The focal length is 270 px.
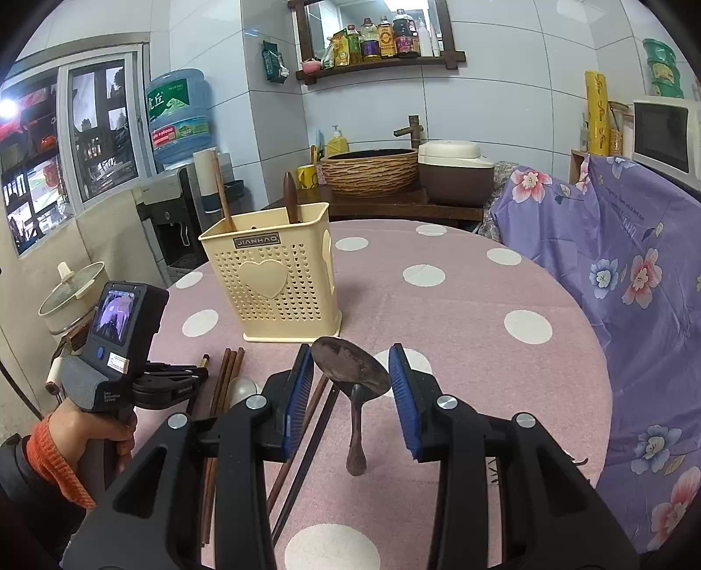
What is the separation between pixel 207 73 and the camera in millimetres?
755

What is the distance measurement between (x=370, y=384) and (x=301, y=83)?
55.99 inches

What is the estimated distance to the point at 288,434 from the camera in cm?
7.0

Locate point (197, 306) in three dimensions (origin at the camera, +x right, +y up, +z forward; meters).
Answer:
(-0.277, -0.043, 0.430)

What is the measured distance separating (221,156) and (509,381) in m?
1.165

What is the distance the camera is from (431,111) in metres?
0.962

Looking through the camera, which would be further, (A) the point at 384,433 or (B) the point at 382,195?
(B) the point at 382,195

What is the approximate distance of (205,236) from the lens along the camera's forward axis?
273 millimetres

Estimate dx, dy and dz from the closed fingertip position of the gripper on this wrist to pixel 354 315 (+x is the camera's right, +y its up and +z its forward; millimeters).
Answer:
(4, -8, 236)

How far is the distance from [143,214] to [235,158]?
481mm

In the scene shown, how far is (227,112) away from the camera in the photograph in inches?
33.30

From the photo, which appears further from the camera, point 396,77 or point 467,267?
point 396,77

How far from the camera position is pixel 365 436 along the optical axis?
214 millimetres

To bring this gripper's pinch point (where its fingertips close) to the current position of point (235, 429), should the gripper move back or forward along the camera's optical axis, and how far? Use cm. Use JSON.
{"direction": "back", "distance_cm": 6.5}

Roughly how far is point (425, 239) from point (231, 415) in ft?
1.757

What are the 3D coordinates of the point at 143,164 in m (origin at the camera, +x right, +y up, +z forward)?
(-0.934, 0.533, 0.857)

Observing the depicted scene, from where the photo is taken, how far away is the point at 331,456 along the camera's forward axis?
19.9 centimetres

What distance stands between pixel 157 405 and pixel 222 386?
0.112m

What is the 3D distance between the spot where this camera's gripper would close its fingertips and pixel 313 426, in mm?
145

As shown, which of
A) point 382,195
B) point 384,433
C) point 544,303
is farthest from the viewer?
point 382,195

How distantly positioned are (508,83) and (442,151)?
656 millimetres

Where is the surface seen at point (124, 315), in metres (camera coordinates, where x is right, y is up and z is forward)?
(-0.184, -0.027, 0.159)

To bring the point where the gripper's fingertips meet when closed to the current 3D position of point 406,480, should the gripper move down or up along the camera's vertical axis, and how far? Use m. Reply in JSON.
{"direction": "down", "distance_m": 0.123}

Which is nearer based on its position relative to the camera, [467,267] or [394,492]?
[394,492]

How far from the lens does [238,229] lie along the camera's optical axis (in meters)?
0.320

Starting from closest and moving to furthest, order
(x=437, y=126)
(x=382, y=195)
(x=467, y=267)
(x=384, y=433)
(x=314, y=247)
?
(x=384, y=433) < (x=314, y=247) < (x=467, y=267) < (x=382, y=195) < (x=437, y=126)

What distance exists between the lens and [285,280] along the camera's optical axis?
280 mm
